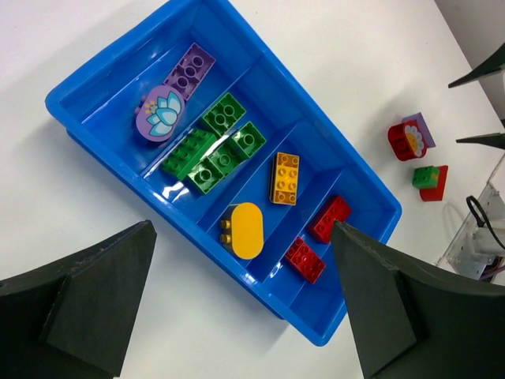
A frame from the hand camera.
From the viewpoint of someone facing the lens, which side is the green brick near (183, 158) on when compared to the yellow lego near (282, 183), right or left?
right

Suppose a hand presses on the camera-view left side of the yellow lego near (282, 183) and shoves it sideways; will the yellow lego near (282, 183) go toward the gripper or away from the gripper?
away from the gripper

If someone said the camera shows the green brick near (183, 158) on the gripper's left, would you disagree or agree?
agree

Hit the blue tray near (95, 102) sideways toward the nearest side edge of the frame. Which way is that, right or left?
left

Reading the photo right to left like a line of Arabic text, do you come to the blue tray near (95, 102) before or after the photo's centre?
after

